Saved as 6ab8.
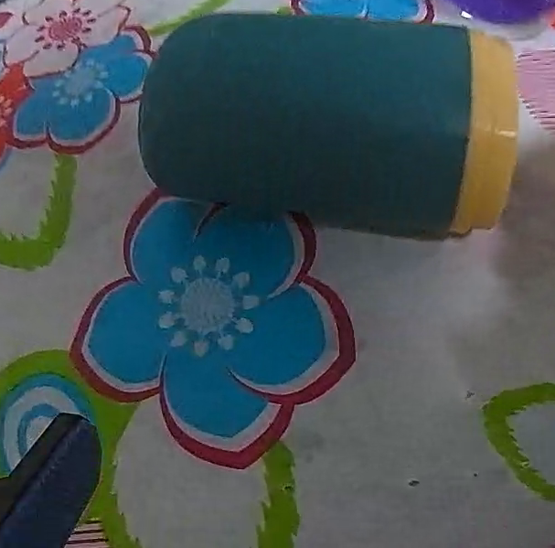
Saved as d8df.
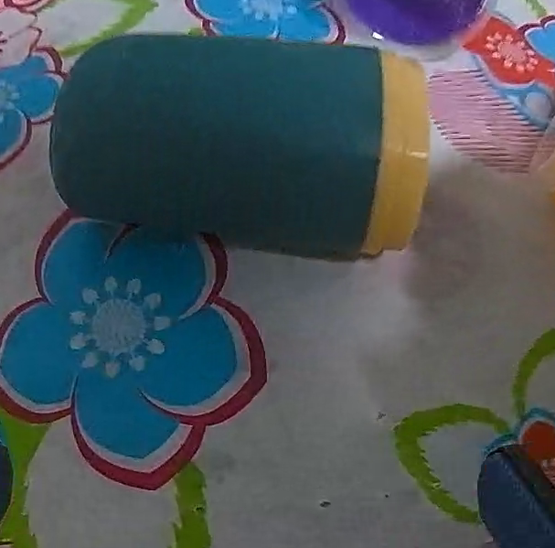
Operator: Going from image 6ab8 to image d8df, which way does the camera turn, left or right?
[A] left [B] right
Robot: [B]
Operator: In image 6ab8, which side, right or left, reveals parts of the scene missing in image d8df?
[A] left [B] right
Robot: [A]
